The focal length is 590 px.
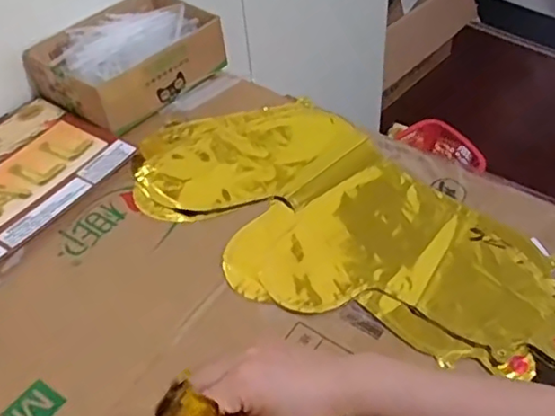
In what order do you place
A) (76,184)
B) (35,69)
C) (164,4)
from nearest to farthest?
1. (76,184)
2. (35,69)
3. (164,4)

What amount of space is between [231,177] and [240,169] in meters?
0.013

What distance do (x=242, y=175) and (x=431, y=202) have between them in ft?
0.640

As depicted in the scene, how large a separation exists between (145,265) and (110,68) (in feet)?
0.827

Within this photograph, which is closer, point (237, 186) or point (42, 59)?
point (237, 186)

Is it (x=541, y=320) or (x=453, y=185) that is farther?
(x=453, y=185)

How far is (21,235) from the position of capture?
0.592 metres

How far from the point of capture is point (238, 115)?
69.2 cm

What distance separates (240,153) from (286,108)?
9.6 centimetres

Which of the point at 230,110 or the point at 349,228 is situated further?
the point at 230,110

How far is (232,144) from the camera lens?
25.86 inches

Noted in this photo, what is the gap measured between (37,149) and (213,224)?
223 mm

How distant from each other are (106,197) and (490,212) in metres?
0.386

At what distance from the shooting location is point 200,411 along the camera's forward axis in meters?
0.388

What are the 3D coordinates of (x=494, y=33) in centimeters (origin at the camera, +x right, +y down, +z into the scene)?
(81.6, -65.6, 210.0)

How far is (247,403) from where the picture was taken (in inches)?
16.29

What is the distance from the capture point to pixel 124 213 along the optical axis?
608mm

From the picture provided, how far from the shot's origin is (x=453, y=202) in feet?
1.899

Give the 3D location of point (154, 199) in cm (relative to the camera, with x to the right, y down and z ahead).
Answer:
(-12.0, -1.0, 61.6)

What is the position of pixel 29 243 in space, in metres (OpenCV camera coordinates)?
(-0.224, 0.030, 0.588)

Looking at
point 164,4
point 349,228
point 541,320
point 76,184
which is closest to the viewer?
point 541,320

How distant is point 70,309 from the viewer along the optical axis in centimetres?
54.3

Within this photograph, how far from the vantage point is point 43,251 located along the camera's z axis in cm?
58.3
